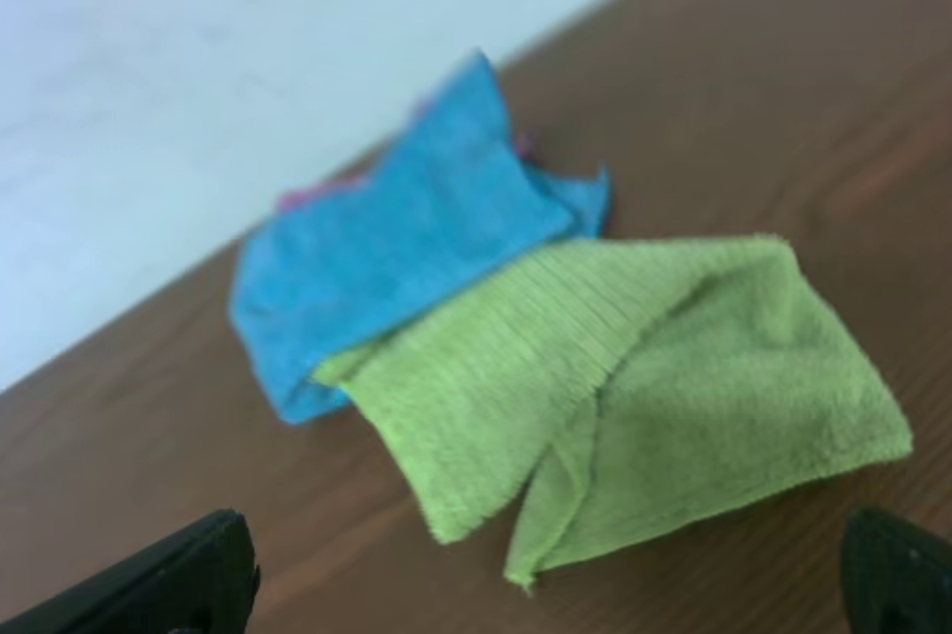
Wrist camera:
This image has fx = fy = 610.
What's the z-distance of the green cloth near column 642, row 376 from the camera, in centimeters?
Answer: 26.3 cm
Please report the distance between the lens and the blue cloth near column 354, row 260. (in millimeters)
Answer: 320 mm
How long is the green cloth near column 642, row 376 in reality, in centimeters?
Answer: 20.3 cm
